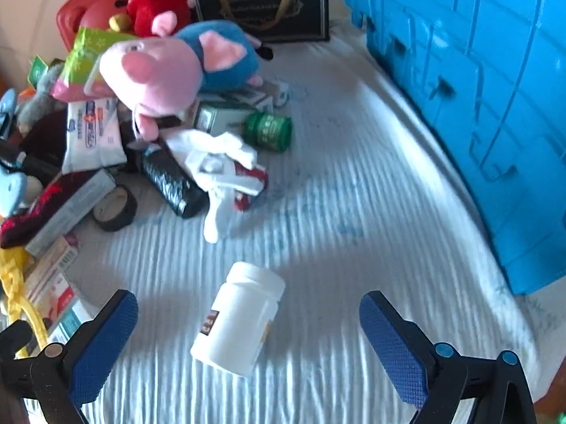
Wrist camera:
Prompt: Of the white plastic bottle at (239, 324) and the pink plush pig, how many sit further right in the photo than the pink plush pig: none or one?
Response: One.

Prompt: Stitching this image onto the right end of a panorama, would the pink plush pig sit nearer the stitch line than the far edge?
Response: Yes.

